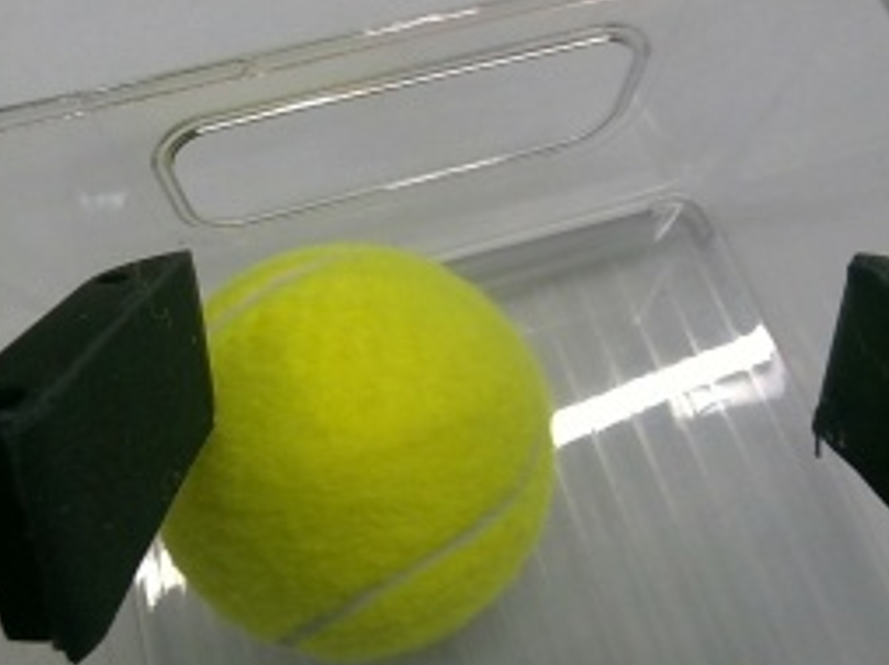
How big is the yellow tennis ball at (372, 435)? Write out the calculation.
Actual span ≈ 6.4 cm
Opposite edges: (328, 655), (409, 253)
Span in pixels = √((409 − 328)² + (655 − 253)²) = 410 px
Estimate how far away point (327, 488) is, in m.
0.11
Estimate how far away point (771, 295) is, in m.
0.18
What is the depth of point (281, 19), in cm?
21.1
